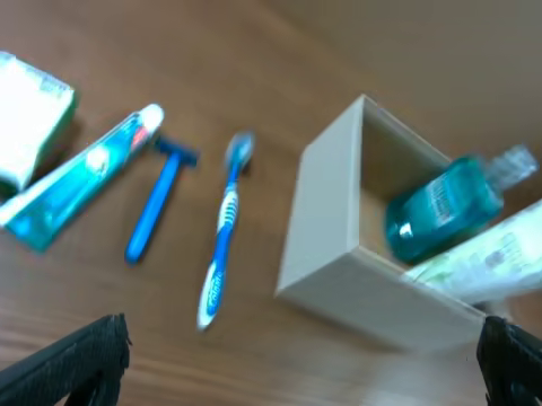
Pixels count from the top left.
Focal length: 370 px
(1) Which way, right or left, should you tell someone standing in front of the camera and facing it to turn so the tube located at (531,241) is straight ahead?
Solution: left
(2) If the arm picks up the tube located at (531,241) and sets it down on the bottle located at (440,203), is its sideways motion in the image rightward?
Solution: no
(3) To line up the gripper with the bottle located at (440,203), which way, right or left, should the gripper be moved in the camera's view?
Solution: right
